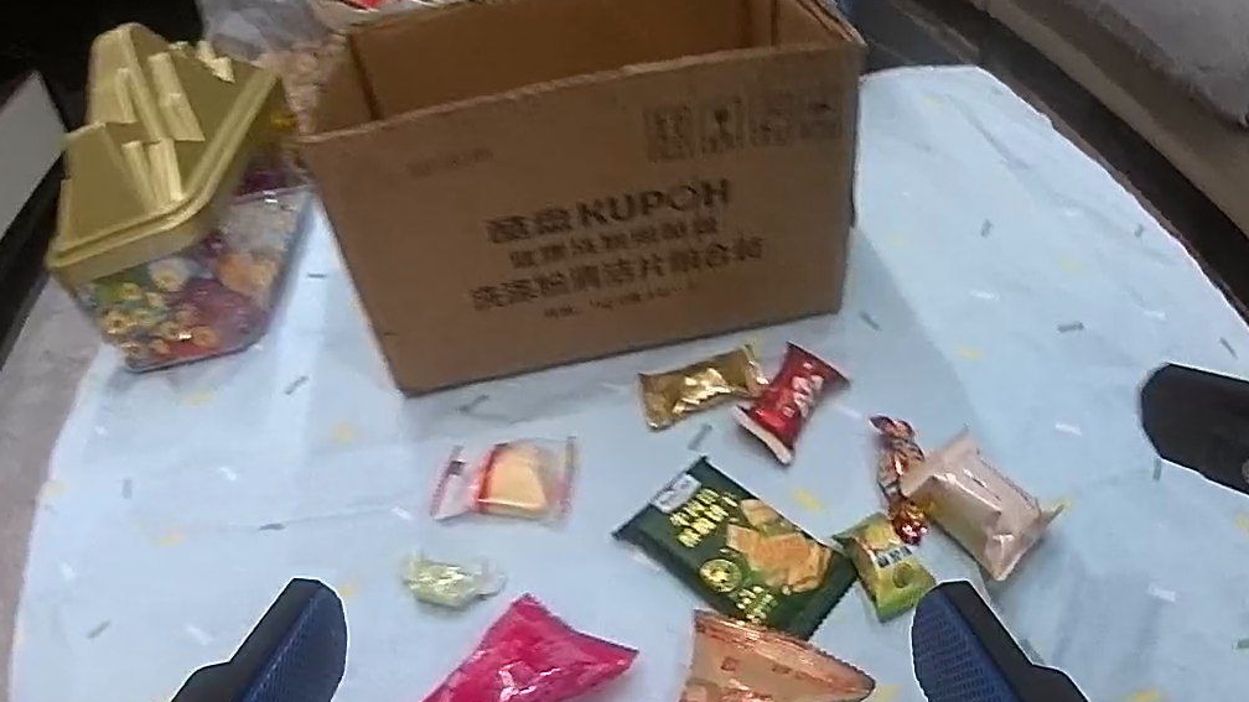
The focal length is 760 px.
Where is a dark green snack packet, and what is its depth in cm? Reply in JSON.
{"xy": [721, 540], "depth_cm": 29.7}
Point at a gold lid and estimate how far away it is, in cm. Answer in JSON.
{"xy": [156, 160], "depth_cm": 35.9}
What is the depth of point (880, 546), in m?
0.281
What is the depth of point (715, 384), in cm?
35.8
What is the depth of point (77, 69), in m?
1.435
